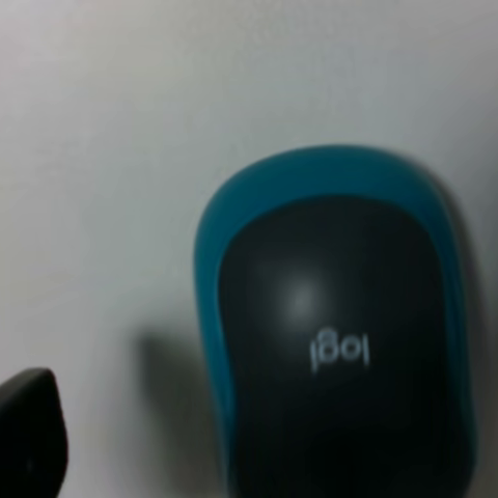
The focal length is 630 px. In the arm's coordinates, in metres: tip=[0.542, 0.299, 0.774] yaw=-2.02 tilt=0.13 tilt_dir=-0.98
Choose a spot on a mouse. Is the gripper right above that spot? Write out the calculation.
Mouse: at (329, 275)
Going straight down, the gripper lands at: (318, 406)
Error right in the image ≈ 0.002 m
Error up in the image ≈ 0.028 m
Image right, in the arm's axes = (cos(yaw), sin(yaw)) = (cos(-2.02), sin(-2.02)) = (-0.434, -0.901)
Image up, in the arm's axes = (-sin(yaw), cos(yaw)) = (0.901, -0.434)
Move = error right × image right + error up × image up = 0.002 × (-0.434, -0.901) + 0.028 × (0.901, -0.434) = (0.024, -0.014) m
New position = tip + move = (0.542, 0.299) + (0.024, -0.014) = (0.566, 0.285) m
Length of the move = √(0.024² + (-0.014)²) = 0.028 m
Lined up (within 0.02 m)? 0.028 ≥ 0.02, so no
